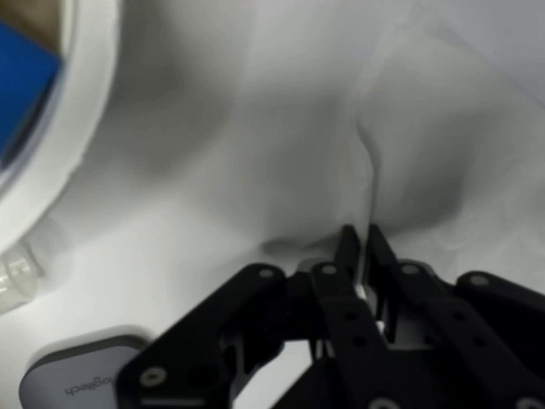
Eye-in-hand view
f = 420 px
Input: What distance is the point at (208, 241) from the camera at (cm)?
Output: 16.1 cm
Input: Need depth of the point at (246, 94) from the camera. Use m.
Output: 0.153 m
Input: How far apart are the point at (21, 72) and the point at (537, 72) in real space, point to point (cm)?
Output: 18.9 cm
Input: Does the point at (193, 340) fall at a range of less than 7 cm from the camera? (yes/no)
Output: no
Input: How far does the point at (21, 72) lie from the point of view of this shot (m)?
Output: 0.085 m
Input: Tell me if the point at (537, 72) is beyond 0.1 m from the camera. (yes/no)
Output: yes
